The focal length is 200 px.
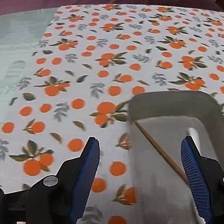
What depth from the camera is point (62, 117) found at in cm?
30.6

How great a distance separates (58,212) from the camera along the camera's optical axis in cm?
7.2

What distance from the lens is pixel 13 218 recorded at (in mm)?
74

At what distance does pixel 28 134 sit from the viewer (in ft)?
0.939

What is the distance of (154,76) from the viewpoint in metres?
0.360

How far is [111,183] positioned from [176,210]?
0.276 ft

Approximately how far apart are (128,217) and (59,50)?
14.01 inches

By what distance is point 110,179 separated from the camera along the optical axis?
0.796ft

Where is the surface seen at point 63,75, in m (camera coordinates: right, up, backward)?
(-0.091, 0.066, -0.369)

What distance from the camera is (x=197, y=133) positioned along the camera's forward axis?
27.0cm

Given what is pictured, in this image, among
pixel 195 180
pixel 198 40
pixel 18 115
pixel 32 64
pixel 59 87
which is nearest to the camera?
pixel 195 180

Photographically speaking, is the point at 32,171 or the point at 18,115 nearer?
the point at 32,171

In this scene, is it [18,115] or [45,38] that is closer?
[18,115]

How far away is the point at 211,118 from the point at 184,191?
108mm

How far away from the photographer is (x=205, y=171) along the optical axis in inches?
3.38

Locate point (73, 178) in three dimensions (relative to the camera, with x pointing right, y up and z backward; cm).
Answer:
(-1.8, -3.1, -9.0)

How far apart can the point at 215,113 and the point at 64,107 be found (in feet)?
0.737
